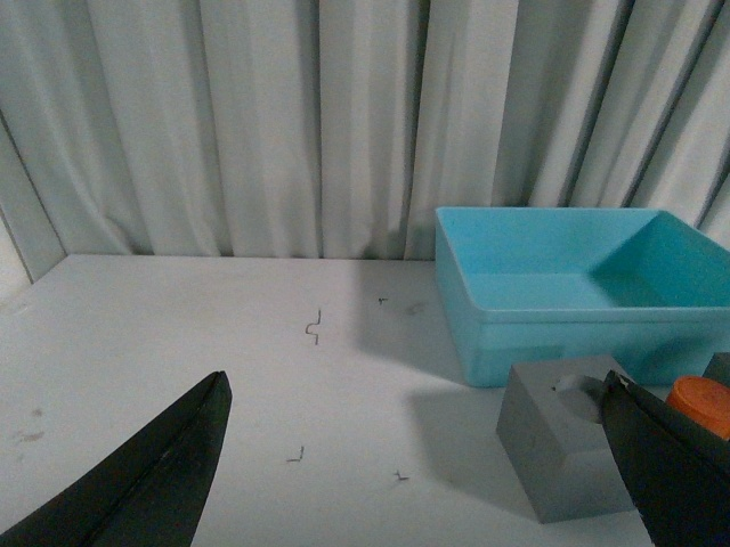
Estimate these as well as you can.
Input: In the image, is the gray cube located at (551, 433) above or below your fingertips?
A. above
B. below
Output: B. below
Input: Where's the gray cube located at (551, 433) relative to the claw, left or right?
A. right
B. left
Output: A. right
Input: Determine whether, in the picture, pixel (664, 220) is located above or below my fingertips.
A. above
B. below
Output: A. above
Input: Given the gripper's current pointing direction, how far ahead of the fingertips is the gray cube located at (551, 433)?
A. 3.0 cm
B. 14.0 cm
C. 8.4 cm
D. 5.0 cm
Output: B. 14.0 cm
